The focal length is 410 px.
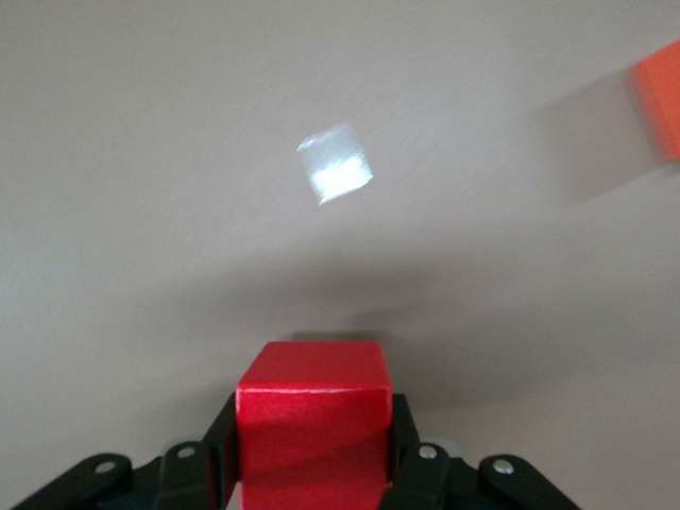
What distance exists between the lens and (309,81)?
7.34 inches

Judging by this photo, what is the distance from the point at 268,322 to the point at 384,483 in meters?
0.092

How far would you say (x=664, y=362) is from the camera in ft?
0.647

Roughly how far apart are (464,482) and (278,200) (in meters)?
0.135

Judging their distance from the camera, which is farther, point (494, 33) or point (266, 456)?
point (494, 33)

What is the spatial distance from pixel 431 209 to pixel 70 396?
0.197m

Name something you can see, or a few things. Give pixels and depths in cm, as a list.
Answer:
- orange block (659, 101): 18.0 cm

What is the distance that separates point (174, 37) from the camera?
18.5 centimetres

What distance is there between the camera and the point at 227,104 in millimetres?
187

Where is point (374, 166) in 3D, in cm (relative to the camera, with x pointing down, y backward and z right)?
(-4.3, -18.9, 1.4)

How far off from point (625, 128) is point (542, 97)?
41 millimetres

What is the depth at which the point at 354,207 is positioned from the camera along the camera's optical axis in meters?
0.191

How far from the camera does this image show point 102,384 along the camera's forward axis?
19.9cm

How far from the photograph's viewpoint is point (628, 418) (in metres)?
0.200

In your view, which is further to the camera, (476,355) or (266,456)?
(476,355)

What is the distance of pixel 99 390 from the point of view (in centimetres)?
20.0

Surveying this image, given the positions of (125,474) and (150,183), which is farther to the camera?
(150,183)

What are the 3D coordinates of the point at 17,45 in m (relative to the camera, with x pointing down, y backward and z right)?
(-0.097, -0.186, -0.147)
